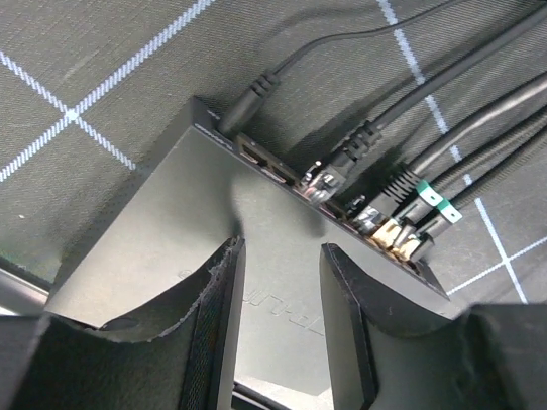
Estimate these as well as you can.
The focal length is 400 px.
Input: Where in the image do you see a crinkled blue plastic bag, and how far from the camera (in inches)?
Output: I don't see any crinkled blue plastic bag in this image.
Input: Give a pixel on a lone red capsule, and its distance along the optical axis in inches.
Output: I don't see a lone red capsule.
